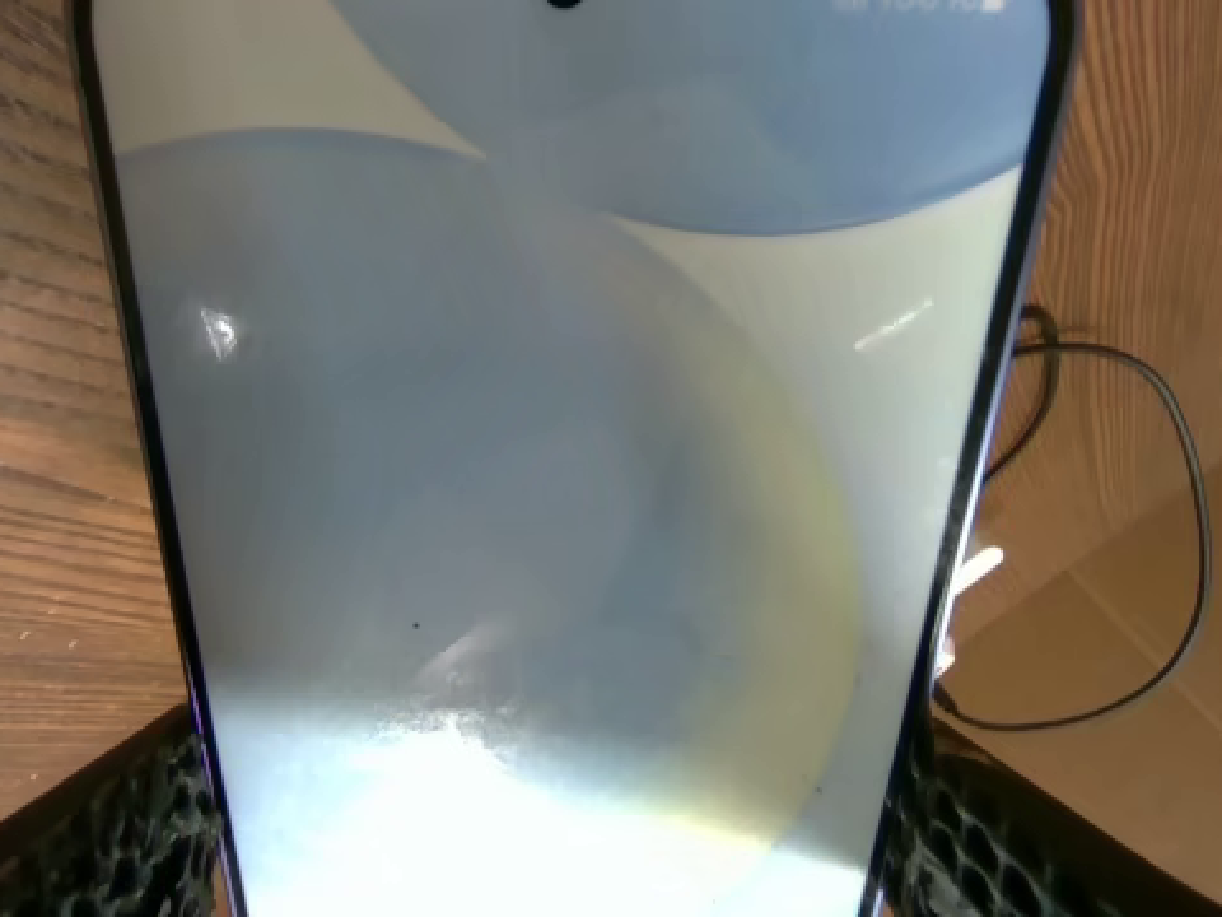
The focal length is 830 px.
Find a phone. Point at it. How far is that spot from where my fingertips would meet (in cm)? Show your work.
Where the fingertips would meet: pixel (562, 753), depth ≈ 9.5 cm
Phone: pixel (571, 258), depth ≈ 6.4 cm
Forward = object depth - fingertip depth = 6.4 - 9.5 = -3.1 cm
Right of the fingertips ≈ 0.1 cm
Down from the fingertips ≈ -4.9 cm
Total distance = √(forward² + right² + down²) = √((-3.1)² + 0.1² + (-4.9)²) = 5.8 cm
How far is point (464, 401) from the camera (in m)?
0.07
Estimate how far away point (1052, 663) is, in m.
0.79
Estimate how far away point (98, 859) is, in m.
0.07
